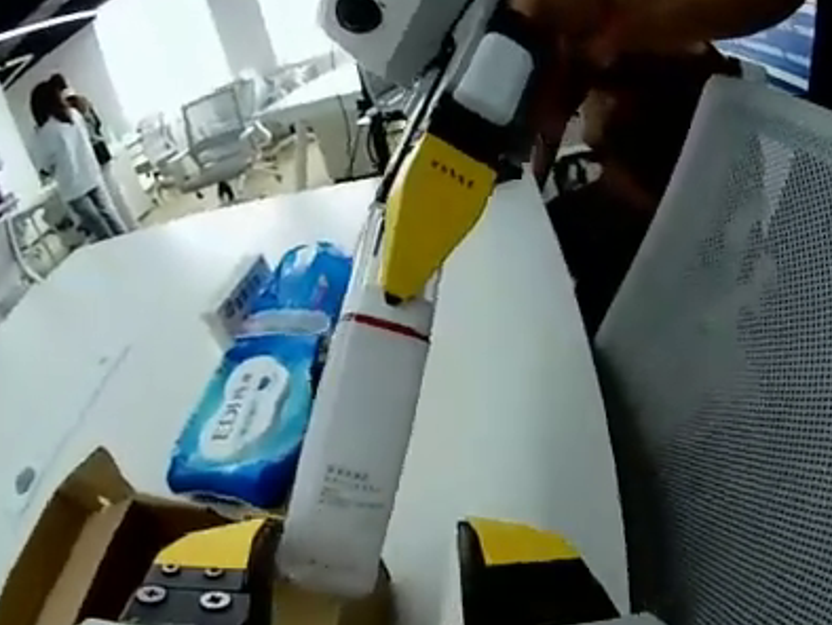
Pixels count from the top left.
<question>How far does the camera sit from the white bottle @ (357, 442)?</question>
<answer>~12.0 cm</answer>
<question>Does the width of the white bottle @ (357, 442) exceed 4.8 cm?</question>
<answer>no</answer>
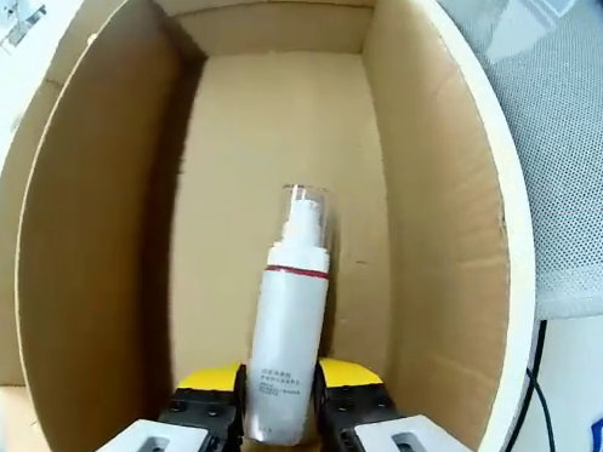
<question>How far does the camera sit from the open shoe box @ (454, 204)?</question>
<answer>~7.5 cm</answer>
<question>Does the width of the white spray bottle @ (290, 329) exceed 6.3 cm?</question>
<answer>no</answer>
